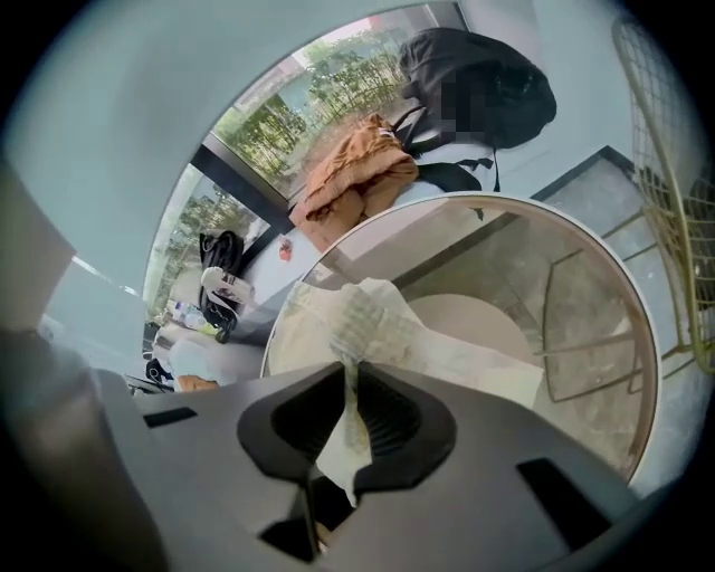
(1) dist the spot at (420, 184) to the spot at (284, 279)?
A: 21.7 centimetres
B: 45.9 centimetres
C: 205.2 centimetres
D: 97.1 centimetres
Solution: B
(2) camera to the spot at (263, 203) distance pls
A: 50.4 centimetres
B: 218.2 centimetres
C: 454.1 centimetres
D: 104.9 centimetres
Solution: A
(3) Distance of the spot at (250, 201) from the lens?
A: 48.3 centimetres
B: 68.7 centimetres
Solution: A
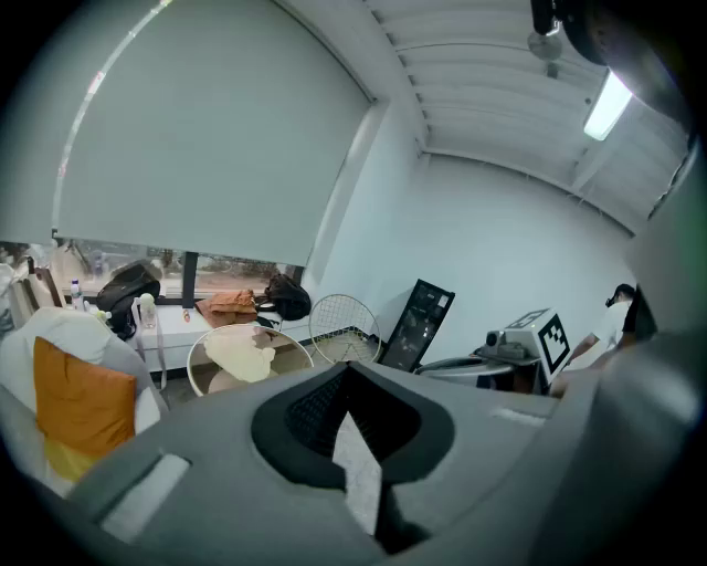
(4) dist the spot at (288, 232) to the spot at (443, 232)?
A: 279.2 centimetres
B: 177.0 centimetres
C: 112.2 centimetres
Solution: B
(5) camera to the spot at (233, 251) distance pls
A: 95.4 centimetres
B: 64.3 centimetres
Solution: A
(6) Distance of the spot at (488, 232) from the lens?
A: 75.8 centimetres
B: 719.1 centimetres
C: 339.7 centimetres
D: 160.5 centimetres
Solution: D
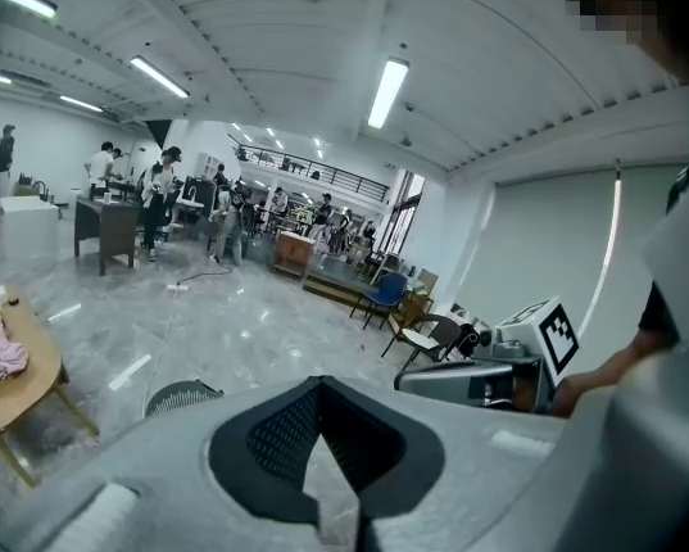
(7) dist the spot at (198, 235) to the spot at (248, 268)?
A: 38.9 centimetres
B: 352.0 centimetres
C: 81.1 centimetres
D: 169.0 centimetres
Solution: D
(8) camera to the spot at (303, 167) distance pls
A: 285.2 centimetres
B: 424.2 centimetres
Solution: B
(9) Distance of the spot at (198, 235) from the lens?
A: 656.9 centimetres
B: 344.1 centimetres
Solution: B
